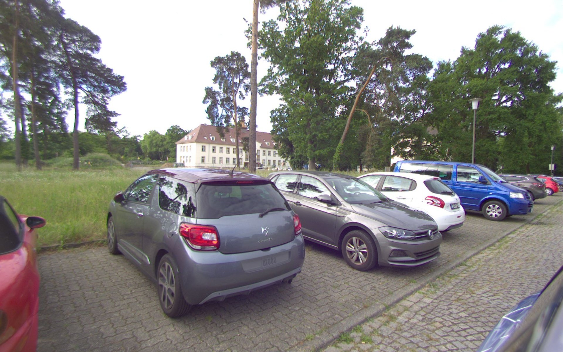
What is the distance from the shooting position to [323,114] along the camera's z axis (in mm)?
42009

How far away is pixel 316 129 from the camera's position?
42.6 metres

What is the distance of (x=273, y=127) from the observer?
72.8 metres

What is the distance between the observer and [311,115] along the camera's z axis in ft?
136

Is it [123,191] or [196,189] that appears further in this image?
[123,191]

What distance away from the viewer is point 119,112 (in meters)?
42.2

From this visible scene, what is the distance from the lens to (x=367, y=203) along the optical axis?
4.83 metres

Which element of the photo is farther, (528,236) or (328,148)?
(328,148)

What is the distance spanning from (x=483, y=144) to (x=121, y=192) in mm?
58870

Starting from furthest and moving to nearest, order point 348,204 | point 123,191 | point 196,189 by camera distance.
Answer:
1. point 348,204
2. point 123,191
3. point 196,189

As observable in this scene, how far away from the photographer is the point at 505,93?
46.9 meters

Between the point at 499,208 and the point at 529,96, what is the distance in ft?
180

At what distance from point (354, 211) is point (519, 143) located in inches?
2712

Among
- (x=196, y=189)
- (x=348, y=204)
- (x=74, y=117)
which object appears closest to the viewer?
(x=196, y=189)

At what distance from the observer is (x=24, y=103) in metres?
41.3

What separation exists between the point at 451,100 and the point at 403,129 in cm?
1072

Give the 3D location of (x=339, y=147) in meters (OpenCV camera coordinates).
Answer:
(8.66, -3.44, 40.72)

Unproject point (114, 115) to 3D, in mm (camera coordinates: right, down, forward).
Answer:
(-23228, -7874, 41421)

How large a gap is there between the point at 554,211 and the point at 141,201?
16.2 metres

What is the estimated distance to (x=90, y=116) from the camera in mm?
40577

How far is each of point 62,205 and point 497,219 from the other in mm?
12910

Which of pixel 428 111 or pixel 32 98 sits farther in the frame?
pixel 428 111

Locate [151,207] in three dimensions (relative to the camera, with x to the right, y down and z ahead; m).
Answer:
(-1.52, 0.40, 3.50)
